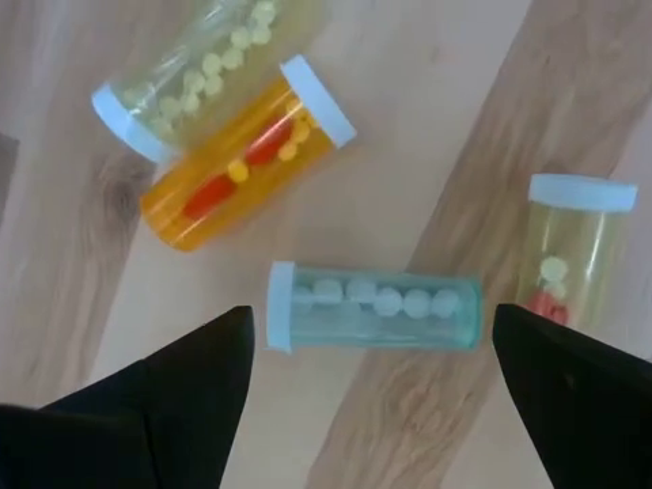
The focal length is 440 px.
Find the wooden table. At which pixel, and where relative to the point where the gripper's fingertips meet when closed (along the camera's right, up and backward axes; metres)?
(580, 94), offset (0.064, 0.066, -0.022)

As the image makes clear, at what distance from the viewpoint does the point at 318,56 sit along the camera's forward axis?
134 mm

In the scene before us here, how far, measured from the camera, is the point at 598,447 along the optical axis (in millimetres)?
69

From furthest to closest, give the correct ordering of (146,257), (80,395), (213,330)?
(146,257), (213,330), (80,395)

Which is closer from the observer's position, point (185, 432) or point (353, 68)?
point (185, 432)

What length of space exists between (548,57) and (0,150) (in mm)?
175

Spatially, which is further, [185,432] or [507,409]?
[507,409]

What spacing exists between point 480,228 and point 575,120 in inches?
1.72

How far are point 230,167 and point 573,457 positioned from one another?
10.7cm

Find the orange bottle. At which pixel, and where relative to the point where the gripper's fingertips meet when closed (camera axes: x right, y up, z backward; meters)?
(246, 160), offset (-0.036, 0.044, -0.020)

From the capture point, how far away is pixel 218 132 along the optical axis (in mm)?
128

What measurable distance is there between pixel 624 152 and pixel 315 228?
0.100 m

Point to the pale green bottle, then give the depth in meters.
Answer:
[374,309], 0.133 meters

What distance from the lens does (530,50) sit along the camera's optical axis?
0.130 m

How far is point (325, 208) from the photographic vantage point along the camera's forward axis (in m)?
0.143

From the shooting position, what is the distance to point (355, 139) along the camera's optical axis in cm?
13.8

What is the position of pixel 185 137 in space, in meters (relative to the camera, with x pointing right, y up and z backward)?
(-0.039, 0.030, -0.123)

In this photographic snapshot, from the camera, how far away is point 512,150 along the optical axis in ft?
0.446

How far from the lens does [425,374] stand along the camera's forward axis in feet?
0.501

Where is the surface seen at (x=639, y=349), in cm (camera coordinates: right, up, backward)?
(10.8, -3.6, -14.7)
